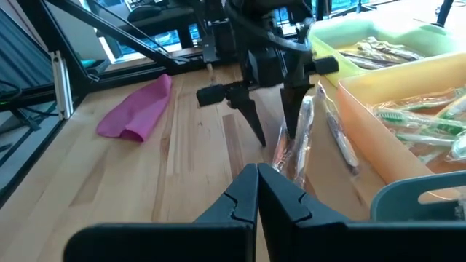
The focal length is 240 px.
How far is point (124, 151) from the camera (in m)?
0.37
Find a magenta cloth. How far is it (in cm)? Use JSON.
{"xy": [149, 101], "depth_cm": 47.8}
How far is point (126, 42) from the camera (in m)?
0.52
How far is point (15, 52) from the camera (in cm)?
225.9
